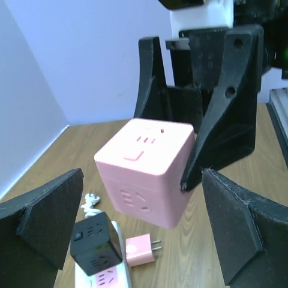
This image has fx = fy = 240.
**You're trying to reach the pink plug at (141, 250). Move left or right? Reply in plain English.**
left

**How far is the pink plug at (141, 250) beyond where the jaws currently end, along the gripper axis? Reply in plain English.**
Around 0.9 inches forward.

